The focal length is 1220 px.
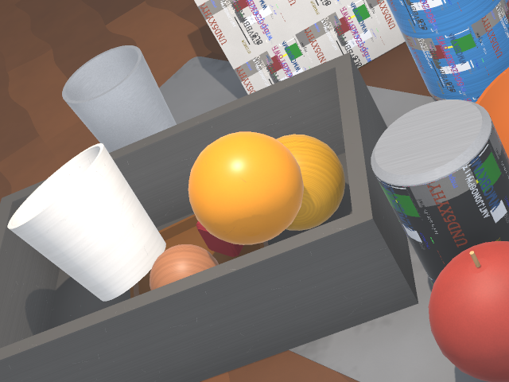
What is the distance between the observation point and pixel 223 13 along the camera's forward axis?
96.7 cm

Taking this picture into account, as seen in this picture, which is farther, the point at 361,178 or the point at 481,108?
the point at 361,178

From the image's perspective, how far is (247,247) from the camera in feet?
2.911

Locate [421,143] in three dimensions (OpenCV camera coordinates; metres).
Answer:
(0.096, -0.027, 0.702)

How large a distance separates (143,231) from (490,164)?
0.259 m

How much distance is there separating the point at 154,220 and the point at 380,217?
0.262 m

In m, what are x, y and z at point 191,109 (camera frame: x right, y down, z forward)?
(-0.057, -0.073, 1.097)

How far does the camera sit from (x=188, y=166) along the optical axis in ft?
3.068

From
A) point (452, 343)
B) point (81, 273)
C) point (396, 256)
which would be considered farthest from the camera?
point (81, 273)

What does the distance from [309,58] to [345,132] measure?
0.204 m

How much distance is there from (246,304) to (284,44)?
295 millimetres

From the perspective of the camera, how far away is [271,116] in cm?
90.9

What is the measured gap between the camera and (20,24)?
4.758 ft

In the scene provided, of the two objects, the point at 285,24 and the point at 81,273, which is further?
the point at 285,24

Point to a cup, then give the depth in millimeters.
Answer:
[121, 104], 941 millimeters

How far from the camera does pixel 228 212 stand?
772mm

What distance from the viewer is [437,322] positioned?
2.184ft

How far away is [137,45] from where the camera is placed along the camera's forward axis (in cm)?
125.3
